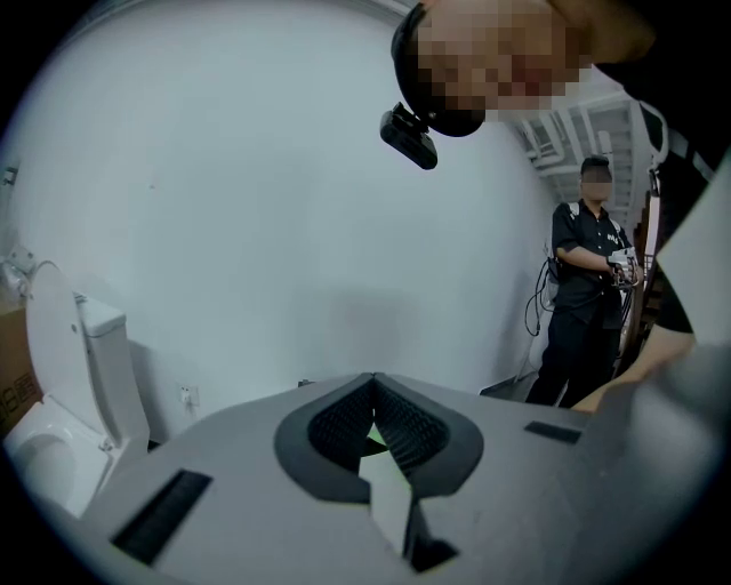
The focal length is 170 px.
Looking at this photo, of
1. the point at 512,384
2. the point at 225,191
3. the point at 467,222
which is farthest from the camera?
the point at 512,384

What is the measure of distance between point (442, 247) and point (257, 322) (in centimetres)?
70.9

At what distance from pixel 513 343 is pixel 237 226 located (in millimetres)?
1846

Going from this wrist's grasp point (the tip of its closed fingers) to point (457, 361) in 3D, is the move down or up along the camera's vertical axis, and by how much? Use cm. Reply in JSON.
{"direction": "down", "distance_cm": 32.2}

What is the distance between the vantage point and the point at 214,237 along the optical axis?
1.170 feet

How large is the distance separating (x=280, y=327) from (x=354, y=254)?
31.0 centimetres

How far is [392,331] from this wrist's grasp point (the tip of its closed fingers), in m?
0.52

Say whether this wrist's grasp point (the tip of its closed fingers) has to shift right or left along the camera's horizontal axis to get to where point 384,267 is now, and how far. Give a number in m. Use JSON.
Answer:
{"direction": "right", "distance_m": 0.046}

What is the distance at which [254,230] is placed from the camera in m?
0.40

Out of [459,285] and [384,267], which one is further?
[459,285]

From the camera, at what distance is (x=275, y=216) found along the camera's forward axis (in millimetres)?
414

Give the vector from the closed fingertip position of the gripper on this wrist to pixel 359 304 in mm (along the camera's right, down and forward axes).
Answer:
(-36, -11, 439)

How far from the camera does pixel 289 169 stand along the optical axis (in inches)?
15.94

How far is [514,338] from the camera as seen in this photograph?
114.9 cm

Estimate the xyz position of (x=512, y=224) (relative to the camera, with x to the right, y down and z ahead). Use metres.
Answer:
(0.969, -0.449, 0.918)

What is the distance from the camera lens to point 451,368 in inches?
31.89

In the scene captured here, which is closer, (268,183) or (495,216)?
(268,183)

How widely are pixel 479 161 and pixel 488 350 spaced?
1135 mm

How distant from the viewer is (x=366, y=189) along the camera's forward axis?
1.646ft

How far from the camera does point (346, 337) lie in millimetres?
549

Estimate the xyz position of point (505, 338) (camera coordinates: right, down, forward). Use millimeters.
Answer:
(1019, 354, 1059)

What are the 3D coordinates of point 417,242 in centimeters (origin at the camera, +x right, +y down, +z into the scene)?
(18.1, -17.8, 60.7)

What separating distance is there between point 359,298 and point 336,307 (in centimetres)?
7.8

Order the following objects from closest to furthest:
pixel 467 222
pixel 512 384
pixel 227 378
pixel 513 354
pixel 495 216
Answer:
1. pixel 227 378
2. pixel 467 222
3. pixel 495 216
4. pixel 513 354
5. pixel 512 384

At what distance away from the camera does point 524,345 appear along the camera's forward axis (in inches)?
52.21

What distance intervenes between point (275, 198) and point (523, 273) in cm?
160.7

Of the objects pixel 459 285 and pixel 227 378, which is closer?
pixel 227 378
